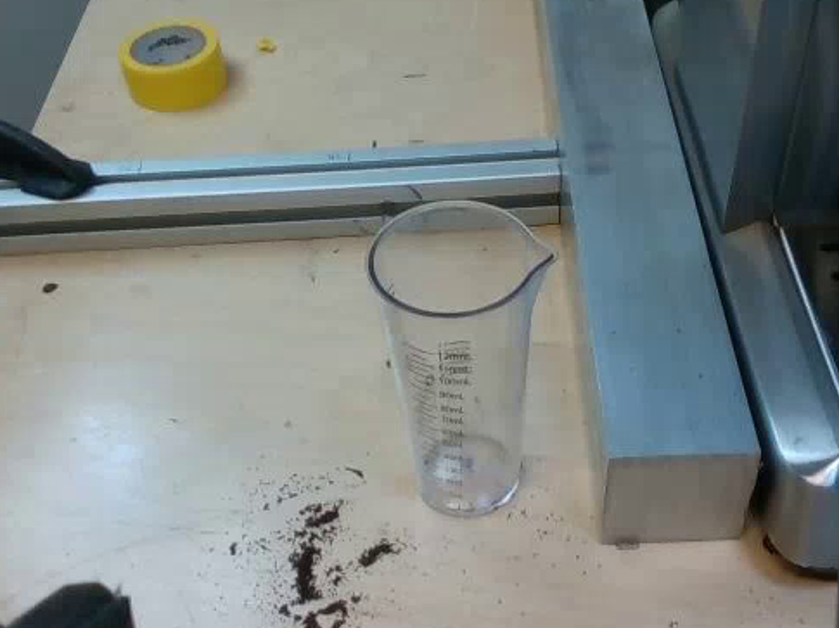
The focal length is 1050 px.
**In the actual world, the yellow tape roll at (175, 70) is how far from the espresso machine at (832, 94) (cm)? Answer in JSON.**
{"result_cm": 35}

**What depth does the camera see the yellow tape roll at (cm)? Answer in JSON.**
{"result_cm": 56}

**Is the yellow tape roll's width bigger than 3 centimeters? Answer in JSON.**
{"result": true}

